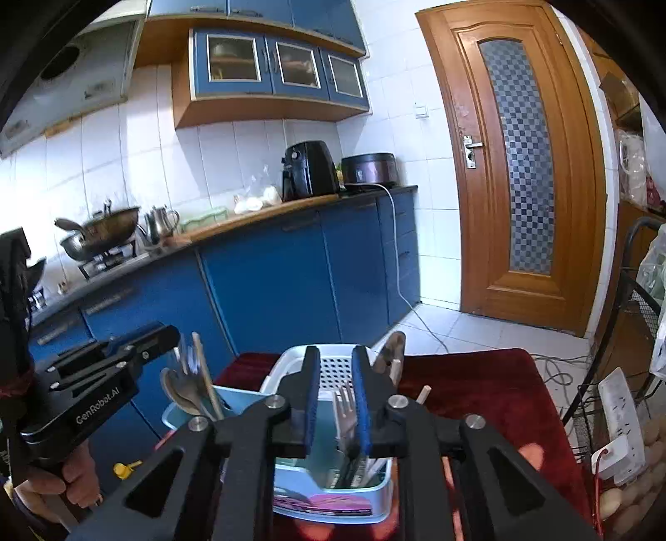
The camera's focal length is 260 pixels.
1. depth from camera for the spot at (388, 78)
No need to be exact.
about 1.14 m
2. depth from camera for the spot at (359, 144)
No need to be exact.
about 1.51 m
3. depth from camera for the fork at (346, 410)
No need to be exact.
about 0.15 m
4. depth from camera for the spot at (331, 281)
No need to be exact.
about 1.03 m
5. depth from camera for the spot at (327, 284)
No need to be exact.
about 1.02 m
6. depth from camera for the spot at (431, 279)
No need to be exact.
about 1.57 m
